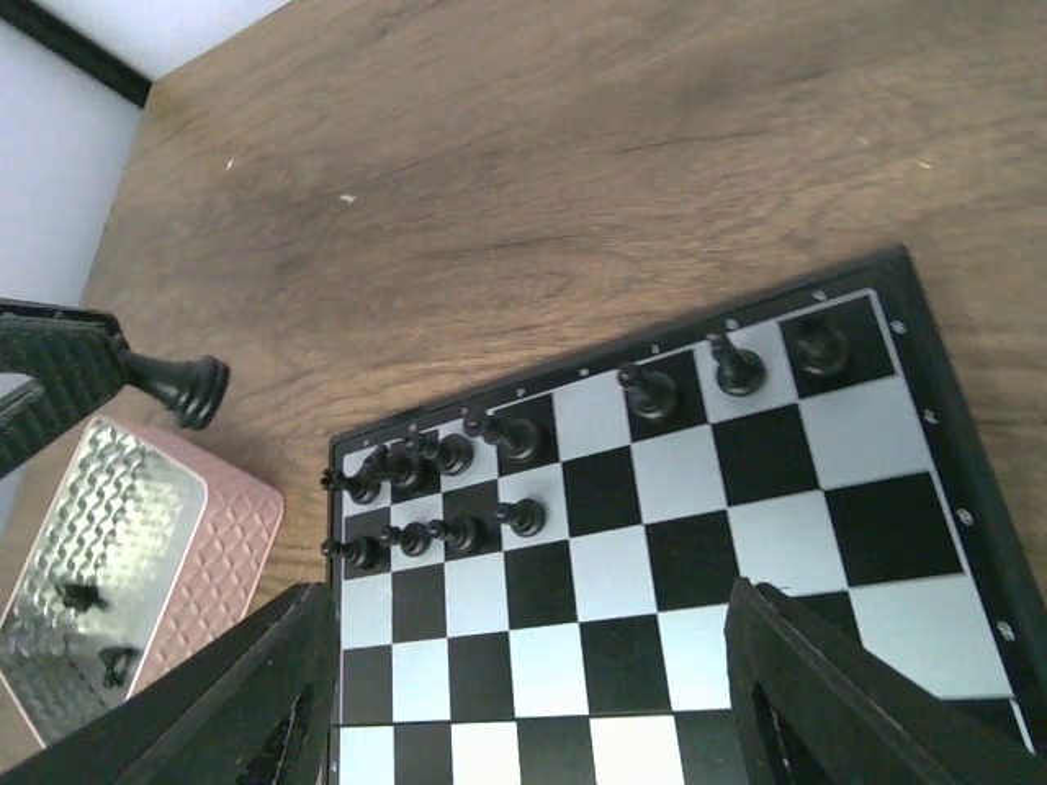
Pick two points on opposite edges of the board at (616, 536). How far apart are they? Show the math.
True size ≈ 27.5 cm
Edge pixels: (330, 566), (999, 496)
Size in pixels = √((999 − 330)² + (566 − 496)²) = 673 px
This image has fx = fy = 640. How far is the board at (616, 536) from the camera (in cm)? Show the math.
Distance = focal length × true size / size in pixels = 640 × 27.5 / 673 = 26.2 cm
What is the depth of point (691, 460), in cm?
23.6
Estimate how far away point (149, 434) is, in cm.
42.0
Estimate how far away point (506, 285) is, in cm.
33.3
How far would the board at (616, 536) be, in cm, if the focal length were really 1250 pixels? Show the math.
Distance = focal length × true size / size in pixels = 1250 × 27.5 / 673 = 51.1 cm
